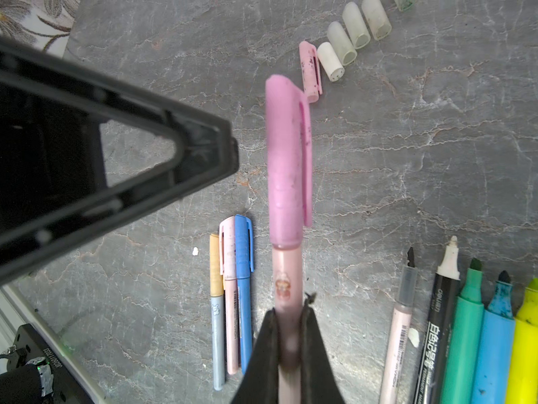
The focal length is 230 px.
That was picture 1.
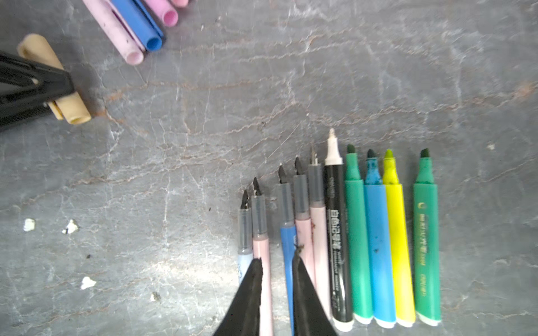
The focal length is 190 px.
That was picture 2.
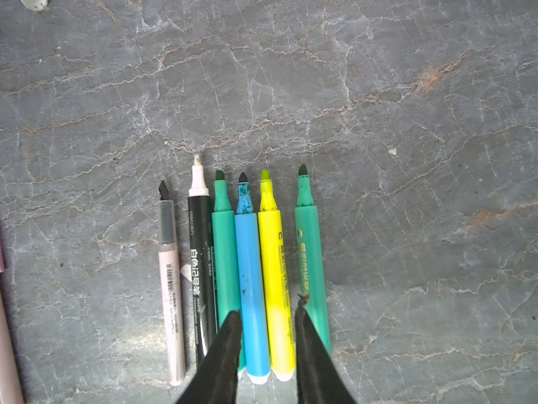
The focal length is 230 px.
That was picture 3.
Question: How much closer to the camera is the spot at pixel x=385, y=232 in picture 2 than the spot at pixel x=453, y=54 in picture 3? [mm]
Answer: 25 mm

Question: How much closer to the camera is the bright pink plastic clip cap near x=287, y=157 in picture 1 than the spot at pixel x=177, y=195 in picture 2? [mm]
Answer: 66 mm

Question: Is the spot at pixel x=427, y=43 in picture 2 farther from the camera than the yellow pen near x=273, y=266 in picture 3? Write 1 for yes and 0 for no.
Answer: 1

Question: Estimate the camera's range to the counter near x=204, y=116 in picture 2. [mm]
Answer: 153 mm

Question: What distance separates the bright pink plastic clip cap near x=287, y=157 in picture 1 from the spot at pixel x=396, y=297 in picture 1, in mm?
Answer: 151 mm

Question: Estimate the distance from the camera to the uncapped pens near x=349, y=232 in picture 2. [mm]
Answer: 142 mm

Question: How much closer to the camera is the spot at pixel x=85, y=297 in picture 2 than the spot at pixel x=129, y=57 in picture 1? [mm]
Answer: 233 mm

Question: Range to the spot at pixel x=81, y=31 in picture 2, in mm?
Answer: 152 mm

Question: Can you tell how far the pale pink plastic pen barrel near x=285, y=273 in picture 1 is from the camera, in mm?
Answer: 86 mm

